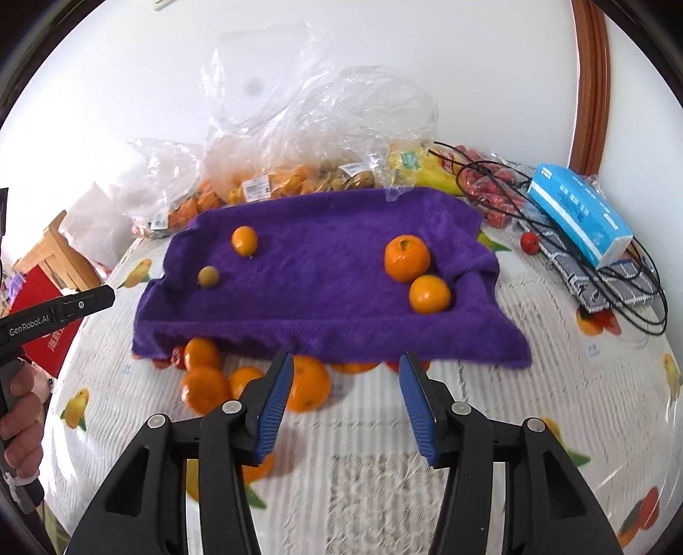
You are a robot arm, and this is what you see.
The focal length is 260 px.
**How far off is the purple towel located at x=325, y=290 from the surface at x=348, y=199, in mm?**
approx 139 mm

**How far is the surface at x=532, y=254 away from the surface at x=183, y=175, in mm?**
Best guess: 467 mm.

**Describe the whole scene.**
A purple towel lies on a table covered with a pale, fruit-patterned cloth, with orange fruits and a small greenish-brown round item on it and more orange fruits in front of it. Clear plastic bags of produce sit behind the towel, and a blue and white box and tangled black cables are on the right. At the left edge, a hand holds a black device labelled GenRobot.AI, and two dark gripper fingers with blue pads reach in from the bottom.

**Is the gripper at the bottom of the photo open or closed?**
The gripper is open, with a clear gap between its two fingers.

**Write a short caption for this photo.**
A robot gripper reaches toward a table with a purple towel and scattered fruit.

